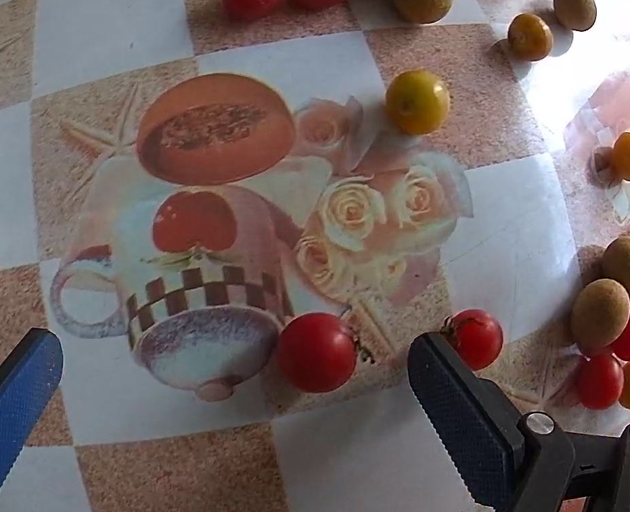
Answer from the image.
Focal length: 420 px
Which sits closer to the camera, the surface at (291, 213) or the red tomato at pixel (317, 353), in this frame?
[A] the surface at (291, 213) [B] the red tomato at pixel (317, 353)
B
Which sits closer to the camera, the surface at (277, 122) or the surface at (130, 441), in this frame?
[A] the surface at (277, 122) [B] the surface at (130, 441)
B
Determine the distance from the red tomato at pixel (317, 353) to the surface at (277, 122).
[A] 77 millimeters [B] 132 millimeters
A
